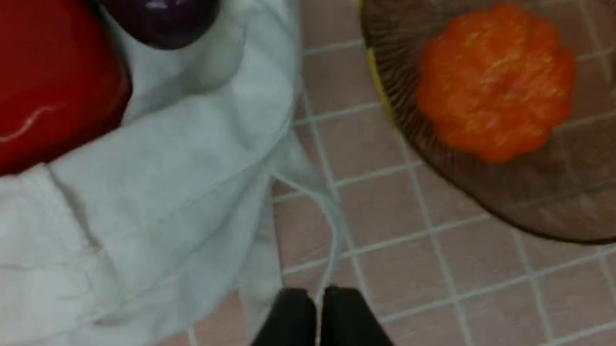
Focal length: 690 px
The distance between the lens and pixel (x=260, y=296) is 36 centimeters.
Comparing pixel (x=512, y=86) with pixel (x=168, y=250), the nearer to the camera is pixel (x=168, y=250).
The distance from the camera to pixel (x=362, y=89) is 40 centimeters.
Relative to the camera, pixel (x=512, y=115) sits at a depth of 35 centimeters.
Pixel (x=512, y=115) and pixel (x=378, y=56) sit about 8 centimeters from each other.
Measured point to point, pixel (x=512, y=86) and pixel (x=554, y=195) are 8 centimeters apart.
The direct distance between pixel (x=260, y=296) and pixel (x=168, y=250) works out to 13 centimeters.
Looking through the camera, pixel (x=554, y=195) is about 39 centimeters away.
